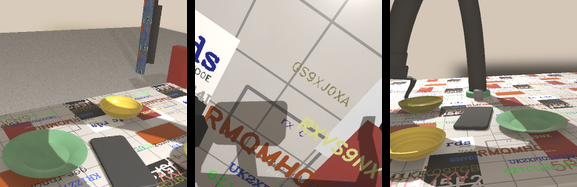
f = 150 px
Can you tell how far the point at (204, 99) is from the camera in centimeters? Number only.
Answer:
12.4
Can you tell how far the point at (370, 7) is from the camera in centimeters? Number only.
Answer:
9.6
Can you tell how far the point at (331, 135) is from the camera in centimeters? Number only.
Answer:
12.3
Can you tell how far the point at (220, 164) is from the camera in centimeters? Number only.
Answer:
14.2
Can you tell how far the point at (343, 41) is from the camera in centimeters? Number only.
Answer:
10.3
Can you tell how far the point at (348, 63) is from the camera in centimeters? Number only.
Answer:
10.6
the depth at the point at (250, 48) in centimeters? Number only.
Answer:
10.9
